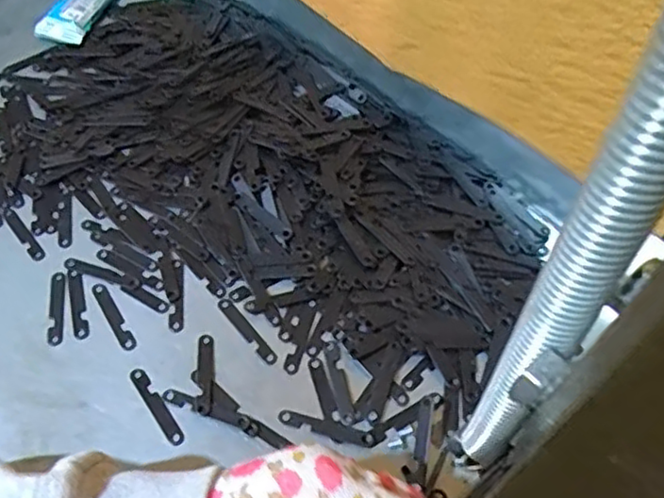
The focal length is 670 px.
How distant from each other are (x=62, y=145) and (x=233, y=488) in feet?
1.05

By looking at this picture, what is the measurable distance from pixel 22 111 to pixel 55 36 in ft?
0.27

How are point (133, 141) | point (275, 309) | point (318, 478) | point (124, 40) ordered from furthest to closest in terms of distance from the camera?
point (124, 40)
point (133, 141)
point (275, 309)
point (318, 478)

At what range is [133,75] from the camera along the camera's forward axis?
509 millimetres

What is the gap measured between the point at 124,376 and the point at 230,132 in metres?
0.19

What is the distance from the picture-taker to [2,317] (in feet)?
1.25

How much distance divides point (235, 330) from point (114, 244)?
10.2cm

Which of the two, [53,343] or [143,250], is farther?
[143,250]

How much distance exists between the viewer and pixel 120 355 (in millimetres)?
374

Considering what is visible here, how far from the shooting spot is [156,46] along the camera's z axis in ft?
1.73

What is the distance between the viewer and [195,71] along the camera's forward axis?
1.689ft

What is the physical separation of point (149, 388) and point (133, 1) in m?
0.36

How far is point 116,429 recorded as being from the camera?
13.53 inches

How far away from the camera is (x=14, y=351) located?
37.0 centimetres

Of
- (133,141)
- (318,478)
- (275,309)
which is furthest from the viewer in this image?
(133,141)

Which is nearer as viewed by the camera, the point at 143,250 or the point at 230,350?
the point at 230,350

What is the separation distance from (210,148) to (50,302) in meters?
0.15

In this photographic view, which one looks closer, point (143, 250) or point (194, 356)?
point (194, 356)

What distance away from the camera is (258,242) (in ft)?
1.39

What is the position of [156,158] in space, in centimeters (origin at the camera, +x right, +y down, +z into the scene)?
(-12.3, -6.2, 46.5)

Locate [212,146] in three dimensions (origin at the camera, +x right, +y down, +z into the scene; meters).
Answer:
(-0.084, -0.070, 0.468)

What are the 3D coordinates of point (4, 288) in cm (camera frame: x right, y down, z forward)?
(-20.2, 2.3, 39.2)

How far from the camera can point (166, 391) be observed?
0.36 m
